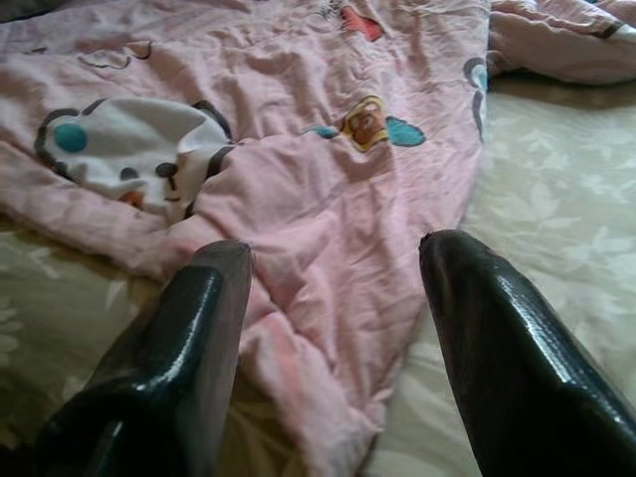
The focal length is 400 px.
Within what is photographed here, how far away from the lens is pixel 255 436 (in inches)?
9.54

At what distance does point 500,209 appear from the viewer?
37.4 centimetres

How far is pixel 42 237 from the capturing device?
33.3 centimetres

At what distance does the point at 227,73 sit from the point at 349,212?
24.3cm

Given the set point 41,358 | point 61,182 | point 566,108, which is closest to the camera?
point 41,358

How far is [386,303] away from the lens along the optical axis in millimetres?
263

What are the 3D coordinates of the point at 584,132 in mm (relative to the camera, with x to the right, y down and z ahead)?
(320, -120, 467)

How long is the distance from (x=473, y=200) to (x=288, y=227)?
19.1 cm

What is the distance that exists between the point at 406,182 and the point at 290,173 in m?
0.103

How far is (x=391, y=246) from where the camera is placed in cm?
29.1

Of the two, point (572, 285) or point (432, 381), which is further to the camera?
point (572, 285)

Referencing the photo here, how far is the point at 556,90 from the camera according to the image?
0.528 metres

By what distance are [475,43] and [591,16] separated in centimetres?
16.4

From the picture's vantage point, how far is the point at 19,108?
0.375 metres

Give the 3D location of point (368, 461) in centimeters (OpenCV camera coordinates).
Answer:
(3.1, 13.3, 23.2)

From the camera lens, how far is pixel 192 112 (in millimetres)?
398

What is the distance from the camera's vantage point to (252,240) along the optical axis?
0.270 metres

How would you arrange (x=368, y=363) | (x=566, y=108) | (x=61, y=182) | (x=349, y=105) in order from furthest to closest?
(x=566, y=108) → (x=349, y=105) → (x=61, y=182) → (x=368, y=363)

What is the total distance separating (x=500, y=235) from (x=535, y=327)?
1.049 feet

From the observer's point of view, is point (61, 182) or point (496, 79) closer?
point (61, 182)

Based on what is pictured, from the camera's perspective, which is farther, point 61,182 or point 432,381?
point 61,182

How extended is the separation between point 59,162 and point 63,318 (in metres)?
0.144

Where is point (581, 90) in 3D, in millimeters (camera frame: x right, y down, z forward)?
(359, -192, 529)
